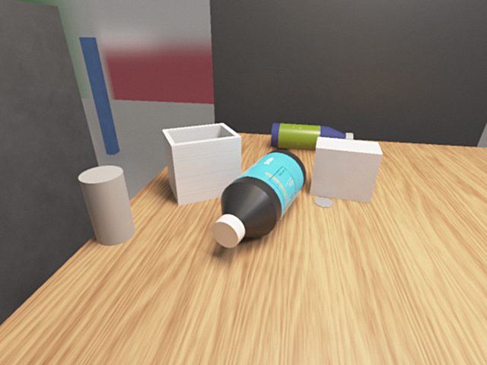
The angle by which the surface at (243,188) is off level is 35°.
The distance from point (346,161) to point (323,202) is 6.4 cm.
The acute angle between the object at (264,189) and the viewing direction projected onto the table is 27°.
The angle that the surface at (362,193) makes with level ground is 90°.
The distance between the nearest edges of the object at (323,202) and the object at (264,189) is 2.5 cm.
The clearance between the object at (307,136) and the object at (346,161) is 12.5 cm.
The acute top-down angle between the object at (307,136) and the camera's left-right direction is 12°.
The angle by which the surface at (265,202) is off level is 58°.
